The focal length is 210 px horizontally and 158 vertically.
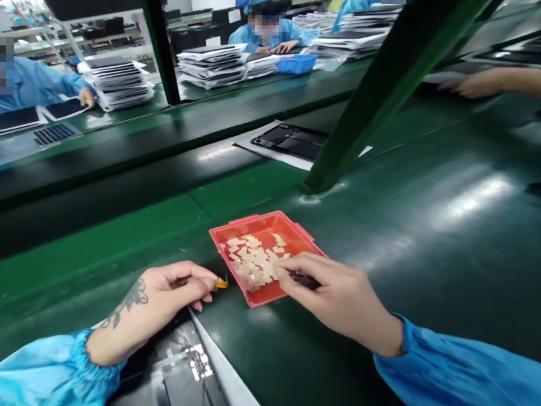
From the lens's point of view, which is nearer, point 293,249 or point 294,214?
point 293,249

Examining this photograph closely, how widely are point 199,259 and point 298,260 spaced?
0.556 feet

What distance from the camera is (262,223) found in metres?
0.404

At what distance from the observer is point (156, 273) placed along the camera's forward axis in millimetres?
192

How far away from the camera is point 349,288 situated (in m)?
0.232

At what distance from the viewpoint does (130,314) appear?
0.525 ft

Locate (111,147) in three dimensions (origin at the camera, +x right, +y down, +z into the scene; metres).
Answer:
(-0.644, -0.314, 0.715)

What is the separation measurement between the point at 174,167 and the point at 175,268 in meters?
0.390

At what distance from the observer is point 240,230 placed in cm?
38.8

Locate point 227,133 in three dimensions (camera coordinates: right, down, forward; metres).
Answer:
(-0.122, -0.269, 0.610)

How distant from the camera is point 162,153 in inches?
20.44

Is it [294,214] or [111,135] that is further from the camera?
[111,135]

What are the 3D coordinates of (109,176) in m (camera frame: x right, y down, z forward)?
(-0.394, -0.089, 0.435)

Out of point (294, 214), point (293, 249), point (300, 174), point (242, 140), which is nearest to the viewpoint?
point (293, 249)

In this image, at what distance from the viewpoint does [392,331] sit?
0.786 ft

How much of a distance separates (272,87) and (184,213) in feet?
3.076

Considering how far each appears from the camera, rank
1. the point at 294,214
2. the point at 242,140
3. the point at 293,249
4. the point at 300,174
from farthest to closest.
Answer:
the point at 242,140 → the point at 300,174 → the point at 294,214 → the point at 293,249

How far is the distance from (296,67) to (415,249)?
1.042 m

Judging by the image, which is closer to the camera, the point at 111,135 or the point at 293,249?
the point at 293,249

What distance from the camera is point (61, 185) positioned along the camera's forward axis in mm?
380

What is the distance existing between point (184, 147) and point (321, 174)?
36.4 cm

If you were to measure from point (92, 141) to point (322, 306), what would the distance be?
91.8 centimetres

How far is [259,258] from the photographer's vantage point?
357 millimetres
